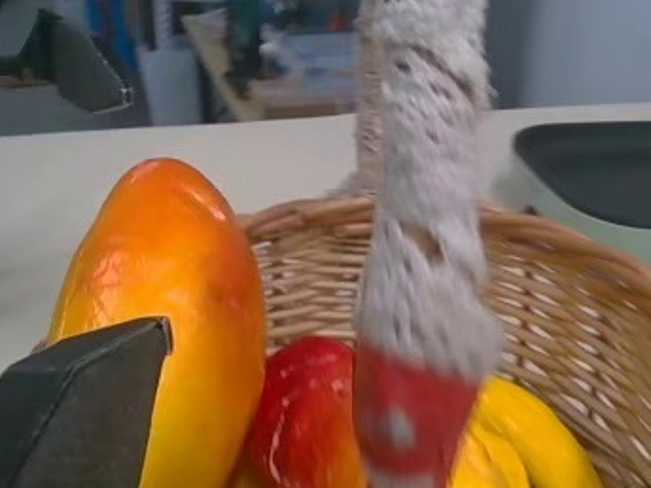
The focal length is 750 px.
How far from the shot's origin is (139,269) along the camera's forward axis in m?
0.184

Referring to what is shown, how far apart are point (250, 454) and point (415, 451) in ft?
0.378

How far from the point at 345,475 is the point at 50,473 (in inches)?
5.17

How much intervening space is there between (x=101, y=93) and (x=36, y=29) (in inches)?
1.22

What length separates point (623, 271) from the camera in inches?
10.21

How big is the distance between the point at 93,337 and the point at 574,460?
8.21 inches

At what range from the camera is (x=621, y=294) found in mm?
263

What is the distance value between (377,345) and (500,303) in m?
0.205

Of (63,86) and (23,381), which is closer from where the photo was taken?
(23,381)

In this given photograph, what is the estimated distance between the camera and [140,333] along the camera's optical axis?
0.095 metres

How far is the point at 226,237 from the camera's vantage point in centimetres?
20.7

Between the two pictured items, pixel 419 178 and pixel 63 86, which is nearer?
pixel 419 178

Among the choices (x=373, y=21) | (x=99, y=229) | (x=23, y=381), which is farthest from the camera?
(x=99, y=229)

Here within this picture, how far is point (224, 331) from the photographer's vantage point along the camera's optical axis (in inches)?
7.52

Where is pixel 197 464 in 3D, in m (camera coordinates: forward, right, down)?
(0.183, -0.031, 0.054)

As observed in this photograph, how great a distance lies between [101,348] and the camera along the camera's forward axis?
0.276ft

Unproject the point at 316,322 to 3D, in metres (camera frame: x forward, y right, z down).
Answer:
(0.297, -0.003, 0.031)

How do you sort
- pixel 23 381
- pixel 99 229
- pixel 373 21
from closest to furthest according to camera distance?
pixel 23 381, pixel 373 21, pixel 99 229

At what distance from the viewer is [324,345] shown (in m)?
0.232

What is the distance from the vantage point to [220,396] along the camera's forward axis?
0.614ft

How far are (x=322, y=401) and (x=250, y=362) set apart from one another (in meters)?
0.023

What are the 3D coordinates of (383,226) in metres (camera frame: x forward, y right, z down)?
(0.104, 0.008, -0.002)

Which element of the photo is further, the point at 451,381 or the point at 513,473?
the point at 513,473
